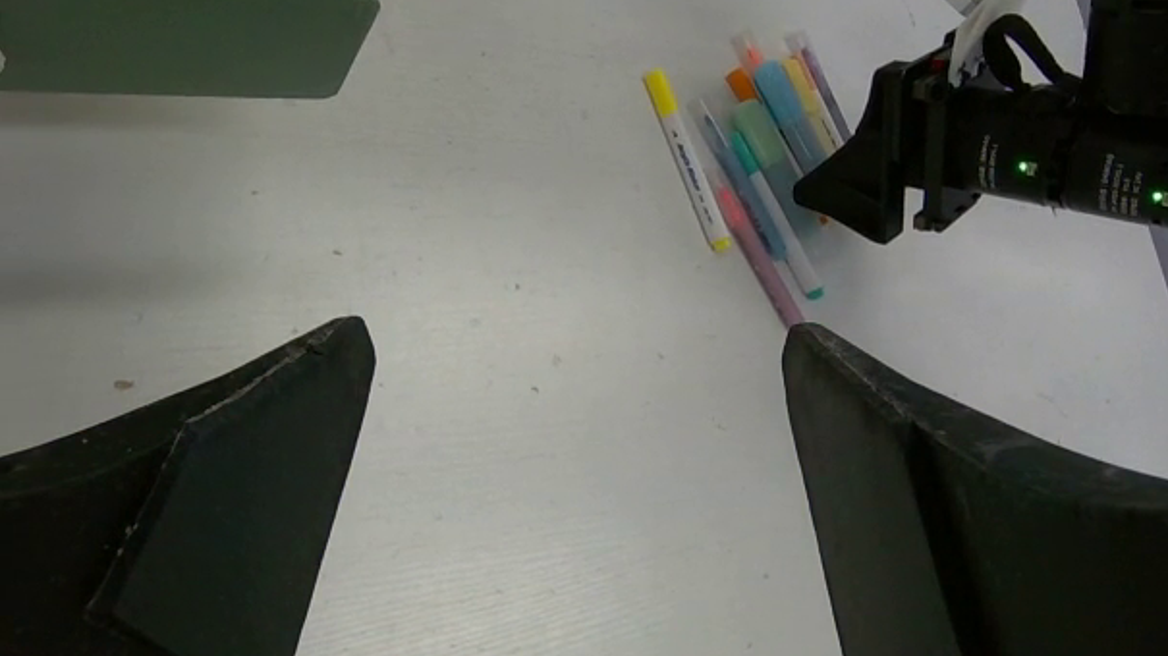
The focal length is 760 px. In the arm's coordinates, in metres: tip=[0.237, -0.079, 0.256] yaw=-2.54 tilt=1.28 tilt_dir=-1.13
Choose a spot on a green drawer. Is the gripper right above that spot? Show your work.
Green drawer: at (184, 2)
Going straight down, the gripper lands at: (344, 444)
Error right in the image ≈ -0.082 m
Error up in the image ≈ 0.078 m
Image right, in the arm's axes = (cos(yaw), sin(yaw)) = (cos(-2.54), sin(-2.54)) = (-0.824, -0.566)
Image up, in the arm's axes = (-sin(yaw), cos(yaw)) = (0.566, -0.824)
Move = error right × image right + error up × image up = -0.082 × (-0.824, -0.566) + 0.078 × (0.566, -0.824) = (0.112, -0.018) m
Target = tip + move = (0.237, -0.079) + (0.112, -0.018) = (0.349, -0.097) m
Distance to move = √(0.112² + (-0.018)²) = 0.113 m
Lined up (within 0.02 m)? 0.113 ≥ 0.02, so no
